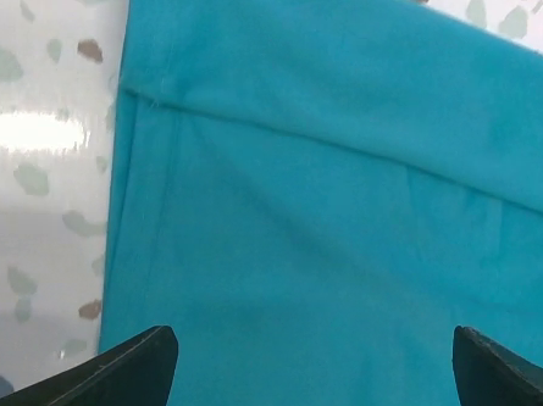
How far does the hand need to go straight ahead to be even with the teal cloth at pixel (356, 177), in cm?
approx. 12.8 centimeters
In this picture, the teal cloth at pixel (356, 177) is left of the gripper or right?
right
